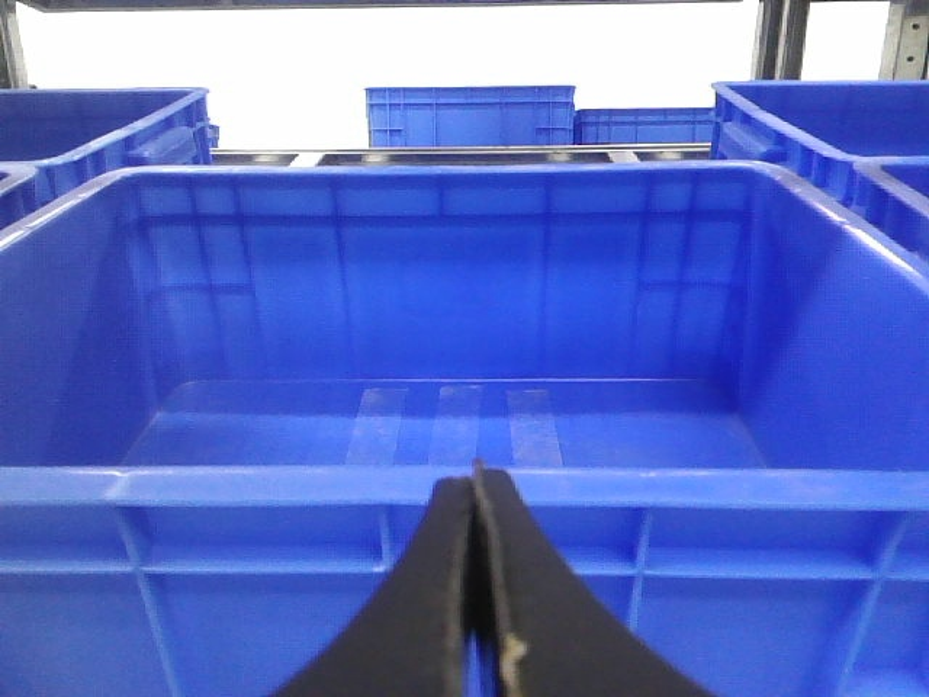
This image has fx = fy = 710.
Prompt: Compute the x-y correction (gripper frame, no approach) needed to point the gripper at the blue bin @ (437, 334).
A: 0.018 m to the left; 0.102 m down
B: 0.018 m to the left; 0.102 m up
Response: A: 0.018 m to the left; 0.102 m down

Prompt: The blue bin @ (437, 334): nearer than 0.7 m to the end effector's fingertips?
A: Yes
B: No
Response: A: Yes

